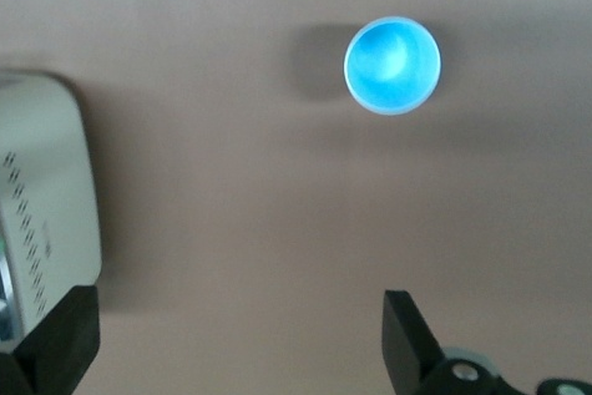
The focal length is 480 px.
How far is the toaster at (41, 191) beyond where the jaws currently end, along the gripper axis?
Around 23.9 cm
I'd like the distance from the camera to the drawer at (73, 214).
Drawer not found
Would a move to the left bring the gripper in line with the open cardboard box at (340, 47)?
Not in view
